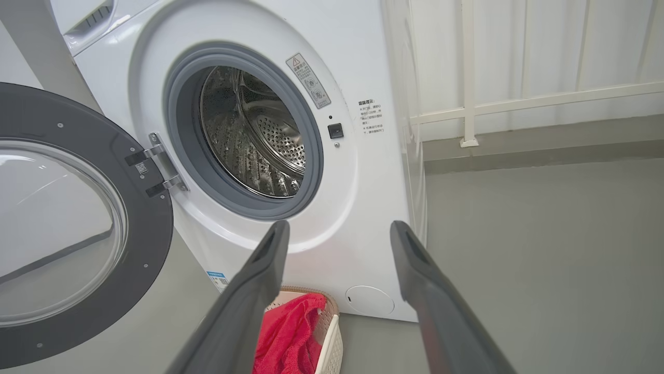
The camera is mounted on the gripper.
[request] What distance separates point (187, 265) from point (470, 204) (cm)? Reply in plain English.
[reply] About 100.4 cm apart.
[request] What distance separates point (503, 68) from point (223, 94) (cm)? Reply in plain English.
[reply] About 88.7 cm apart.
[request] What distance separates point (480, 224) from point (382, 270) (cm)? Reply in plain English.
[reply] About 42.4 cm apart.
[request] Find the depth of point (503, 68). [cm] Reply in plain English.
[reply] The depth is 84.4 cm.
